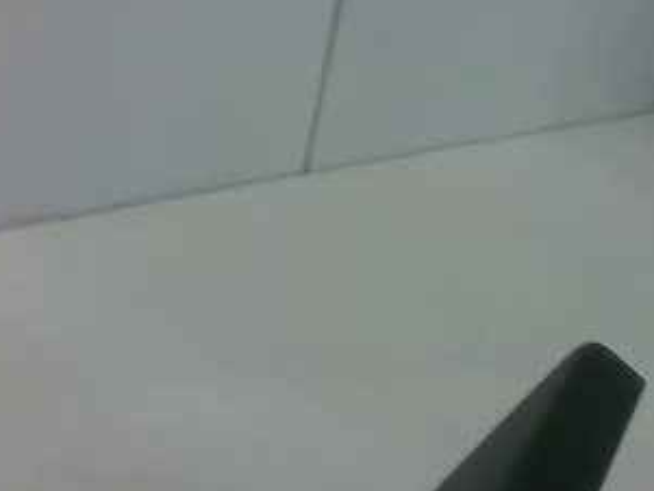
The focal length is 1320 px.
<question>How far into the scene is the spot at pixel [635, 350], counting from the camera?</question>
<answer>502 mm.</answer>
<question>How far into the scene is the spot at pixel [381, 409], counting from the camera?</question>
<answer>416 mm.</answer>
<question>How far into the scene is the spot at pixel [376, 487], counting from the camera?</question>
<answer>371 mm.</answer>
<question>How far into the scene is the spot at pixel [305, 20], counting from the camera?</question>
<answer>559 mm.</answer>
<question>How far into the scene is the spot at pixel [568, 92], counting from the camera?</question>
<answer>775 mm.</answer>
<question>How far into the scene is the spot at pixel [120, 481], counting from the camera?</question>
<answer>348 mm.</answer>
